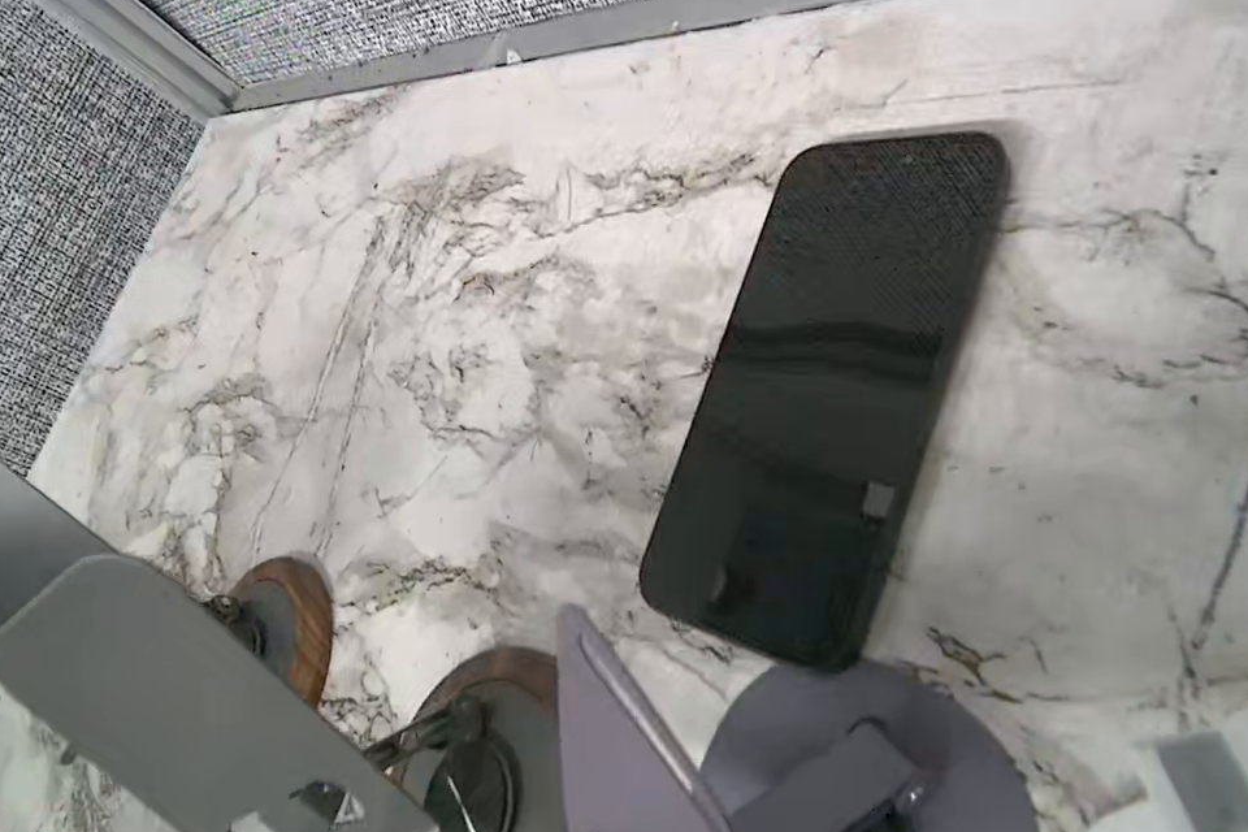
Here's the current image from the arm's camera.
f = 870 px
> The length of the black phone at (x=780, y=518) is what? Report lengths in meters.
The span of the black phone at (x=780, y=518) along its longest direction is 0.147 meters.
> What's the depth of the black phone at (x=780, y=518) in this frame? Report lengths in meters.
The camera sees the black phone at (x=780, y=518) at a depth of 0.239 meters.
